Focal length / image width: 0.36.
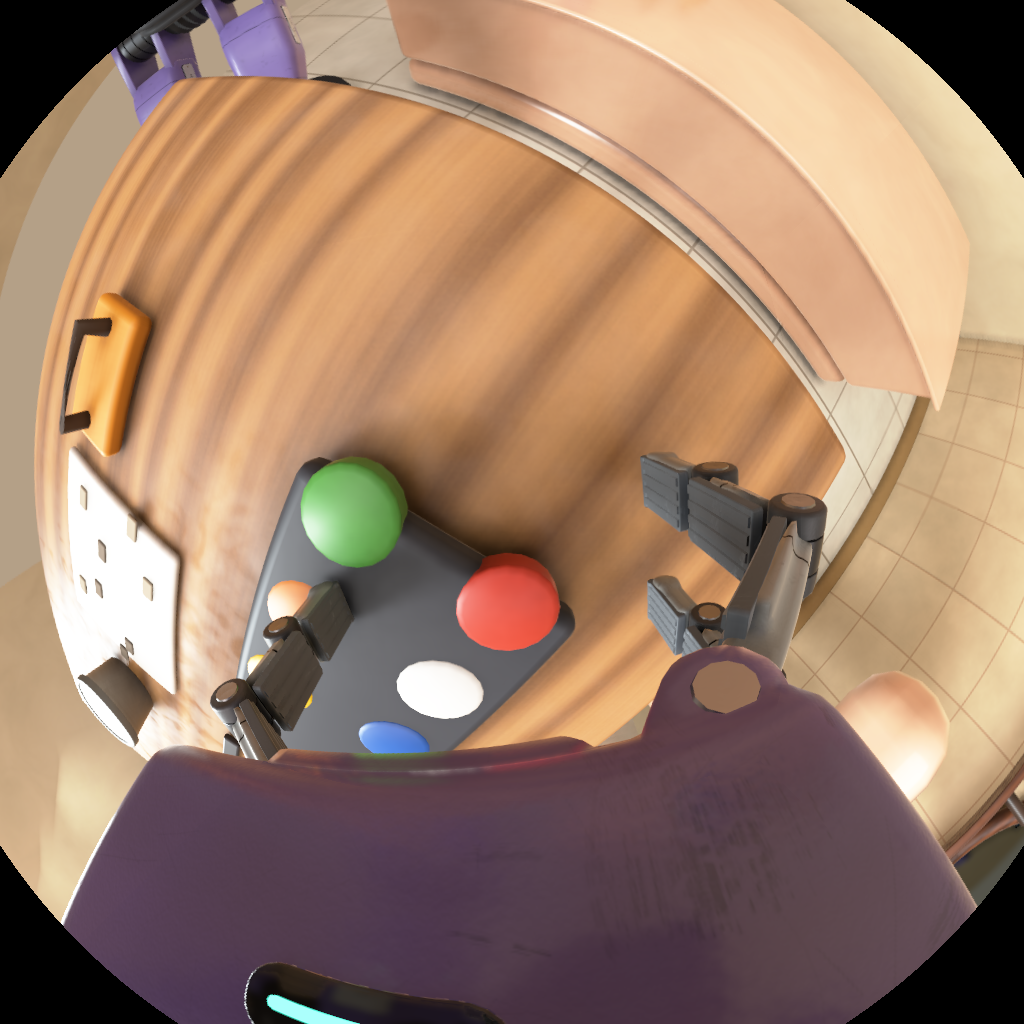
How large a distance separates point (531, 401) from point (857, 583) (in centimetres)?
170.6

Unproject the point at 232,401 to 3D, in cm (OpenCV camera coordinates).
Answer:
(-13.5, -5.3, 13.7)

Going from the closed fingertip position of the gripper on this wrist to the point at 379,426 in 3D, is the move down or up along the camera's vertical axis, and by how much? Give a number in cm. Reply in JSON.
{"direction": "up", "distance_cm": 6.2}

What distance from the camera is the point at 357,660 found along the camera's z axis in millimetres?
157

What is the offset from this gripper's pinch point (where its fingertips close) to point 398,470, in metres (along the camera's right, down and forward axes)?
(-0.040, -0.043, 0.009)

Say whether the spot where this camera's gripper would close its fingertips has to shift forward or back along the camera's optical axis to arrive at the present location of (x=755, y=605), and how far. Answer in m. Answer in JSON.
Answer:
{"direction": "back", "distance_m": 0.101}

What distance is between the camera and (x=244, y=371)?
0.436ft

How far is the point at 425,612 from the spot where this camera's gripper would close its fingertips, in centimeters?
3.3

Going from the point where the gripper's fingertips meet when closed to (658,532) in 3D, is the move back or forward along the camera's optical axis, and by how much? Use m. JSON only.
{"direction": "forward", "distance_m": 0.024}

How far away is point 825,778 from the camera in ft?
0.052

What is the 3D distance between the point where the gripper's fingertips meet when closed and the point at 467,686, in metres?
0.061

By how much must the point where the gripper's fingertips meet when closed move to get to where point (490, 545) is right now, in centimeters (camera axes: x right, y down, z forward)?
(-0.1, -1.0, 2.2)

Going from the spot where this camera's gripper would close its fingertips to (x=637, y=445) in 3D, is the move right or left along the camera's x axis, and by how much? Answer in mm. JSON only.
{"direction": "right", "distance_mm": 64}

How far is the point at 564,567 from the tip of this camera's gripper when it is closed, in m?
0.043

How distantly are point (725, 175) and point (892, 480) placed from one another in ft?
4.830

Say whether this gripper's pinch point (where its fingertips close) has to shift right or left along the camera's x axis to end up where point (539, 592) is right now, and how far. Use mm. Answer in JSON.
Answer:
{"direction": "right", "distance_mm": 20}

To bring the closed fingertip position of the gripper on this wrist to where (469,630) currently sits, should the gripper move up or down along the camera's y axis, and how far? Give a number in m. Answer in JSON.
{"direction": "down", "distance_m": 0.025}

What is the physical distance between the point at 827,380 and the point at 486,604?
4.614 ft

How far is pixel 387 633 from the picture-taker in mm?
152

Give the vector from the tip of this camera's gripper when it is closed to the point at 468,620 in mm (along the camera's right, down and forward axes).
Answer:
(-10, 20, 3)
